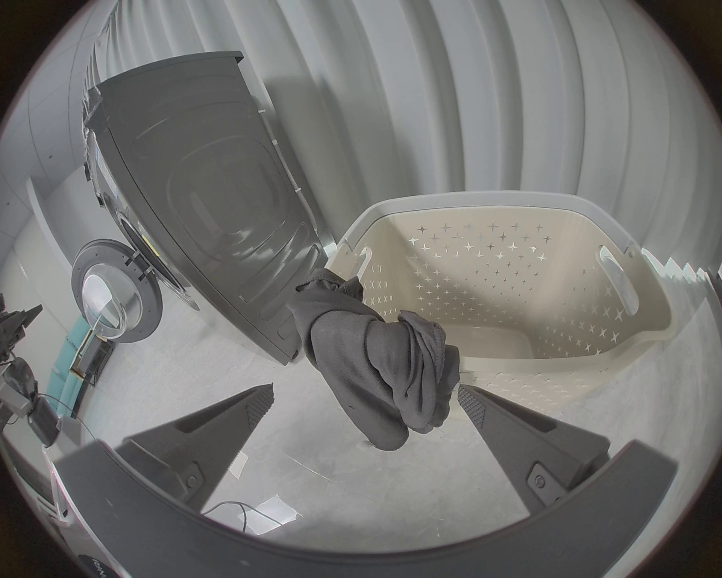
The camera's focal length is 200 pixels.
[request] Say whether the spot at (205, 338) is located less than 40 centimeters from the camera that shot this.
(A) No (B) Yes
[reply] (A)
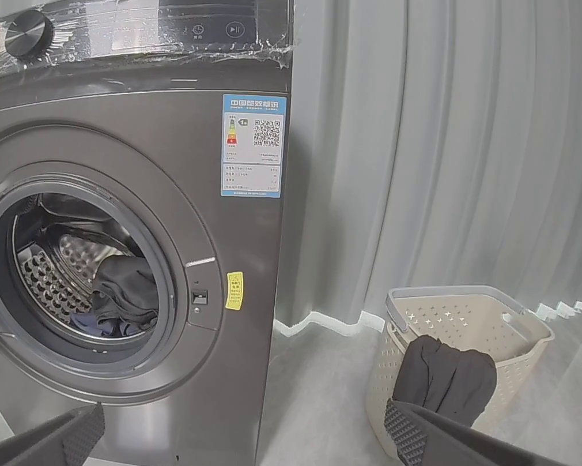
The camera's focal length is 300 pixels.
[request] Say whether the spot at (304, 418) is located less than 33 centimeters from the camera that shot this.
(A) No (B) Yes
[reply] (A)
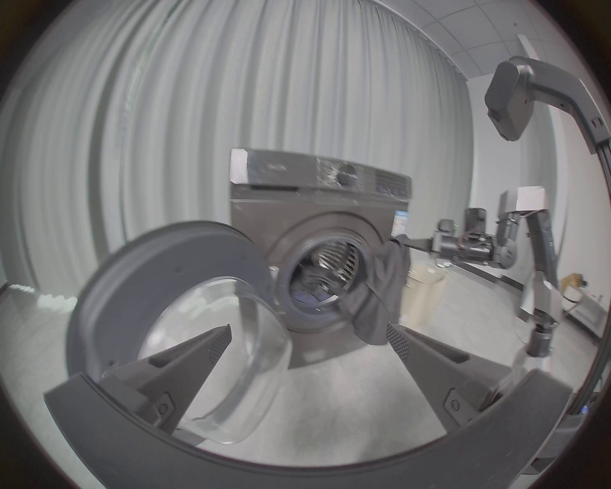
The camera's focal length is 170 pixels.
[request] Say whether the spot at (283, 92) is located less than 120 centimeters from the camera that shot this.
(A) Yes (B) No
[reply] (A)
